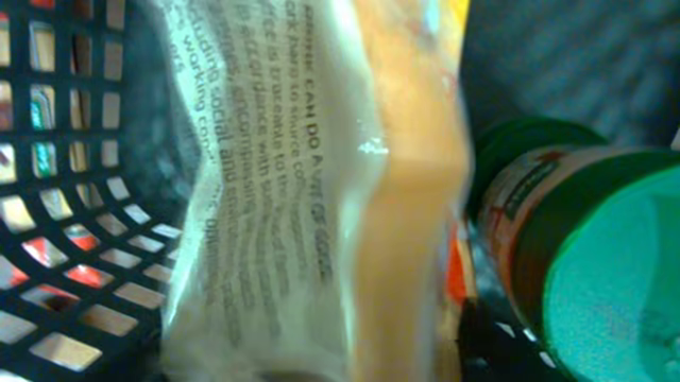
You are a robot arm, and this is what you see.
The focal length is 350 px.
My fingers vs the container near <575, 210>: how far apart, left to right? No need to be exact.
right 6 cm

